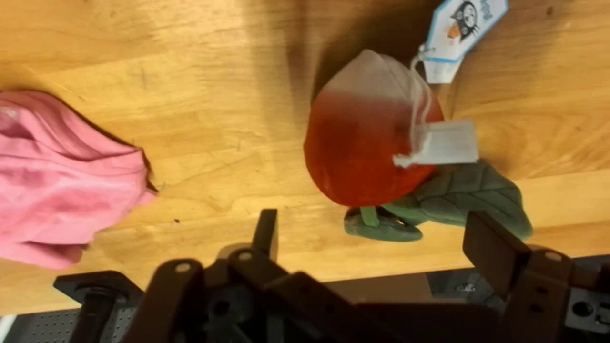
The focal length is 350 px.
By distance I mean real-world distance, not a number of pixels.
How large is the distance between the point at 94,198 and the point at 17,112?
0.073 m

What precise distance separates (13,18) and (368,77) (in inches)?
7.12

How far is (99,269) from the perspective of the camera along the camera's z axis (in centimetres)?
37.1

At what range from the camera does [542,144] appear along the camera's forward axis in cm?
25.3

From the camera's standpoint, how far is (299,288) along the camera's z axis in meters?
0.091

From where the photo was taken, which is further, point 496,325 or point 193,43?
point 193,43

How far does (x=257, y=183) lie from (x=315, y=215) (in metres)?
0.065

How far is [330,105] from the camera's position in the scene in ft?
0.585

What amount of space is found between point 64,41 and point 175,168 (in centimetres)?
10.5

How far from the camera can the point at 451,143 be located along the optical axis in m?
0.160

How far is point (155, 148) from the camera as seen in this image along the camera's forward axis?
0.801 feet

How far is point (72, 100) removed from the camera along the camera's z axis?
213mm

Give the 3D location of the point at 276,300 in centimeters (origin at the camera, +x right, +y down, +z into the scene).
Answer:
(-0.8, 3.3, 9.0)

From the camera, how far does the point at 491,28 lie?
0.188m

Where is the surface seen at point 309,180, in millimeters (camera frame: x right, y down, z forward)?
(2, 6, 275)

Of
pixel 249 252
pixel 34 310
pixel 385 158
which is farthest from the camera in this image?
pixel 34 310

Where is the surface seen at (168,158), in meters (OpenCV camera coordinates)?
(-0.100, -0.011, 0.252)

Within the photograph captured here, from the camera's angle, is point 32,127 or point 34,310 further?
point 34,310

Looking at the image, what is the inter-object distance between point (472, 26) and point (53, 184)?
0.897ft

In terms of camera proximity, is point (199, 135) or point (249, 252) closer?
point (249, 252)

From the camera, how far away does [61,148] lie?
0.215 meters

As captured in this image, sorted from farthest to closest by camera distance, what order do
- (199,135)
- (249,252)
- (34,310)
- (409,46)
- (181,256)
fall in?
(34,310) > (181,256) > (199,135) > (409,46) > (249,252)

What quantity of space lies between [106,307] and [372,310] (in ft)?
1.317
